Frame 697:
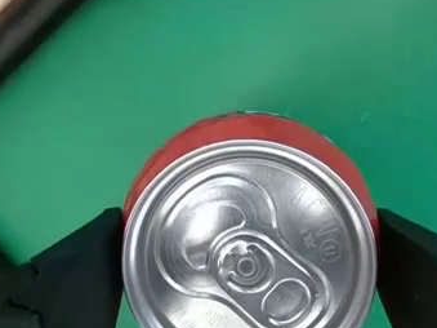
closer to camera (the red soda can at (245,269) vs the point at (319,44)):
red soda can at (245,269)
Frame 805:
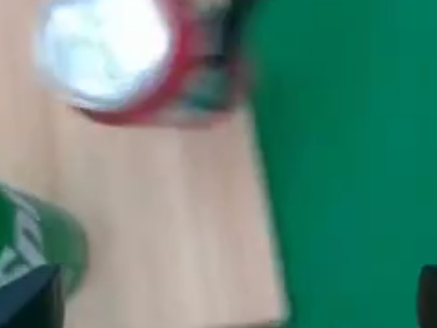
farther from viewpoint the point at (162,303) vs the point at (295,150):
point at (295,150)
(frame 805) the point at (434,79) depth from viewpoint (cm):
40.3
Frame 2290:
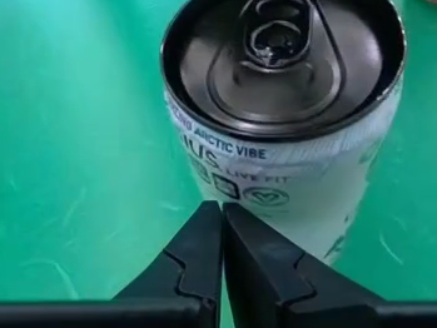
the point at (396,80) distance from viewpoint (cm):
9.5
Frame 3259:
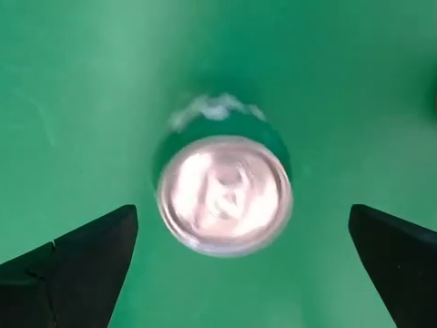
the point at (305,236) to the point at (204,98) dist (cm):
16.8
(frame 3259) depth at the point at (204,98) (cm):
22.8
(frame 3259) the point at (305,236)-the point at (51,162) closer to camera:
point at (51,162)
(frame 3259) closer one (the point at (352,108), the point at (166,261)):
point at (352,108)
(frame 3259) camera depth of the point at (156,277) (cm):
29.4
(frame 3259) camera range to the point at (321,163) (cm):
26.2
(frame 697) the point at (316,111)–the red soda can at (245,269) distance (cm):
13.1
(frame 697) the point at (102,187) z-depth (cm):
21.3
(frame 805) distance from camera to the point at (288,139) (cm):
40.9
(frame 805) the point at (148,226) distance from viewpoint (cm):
36.0
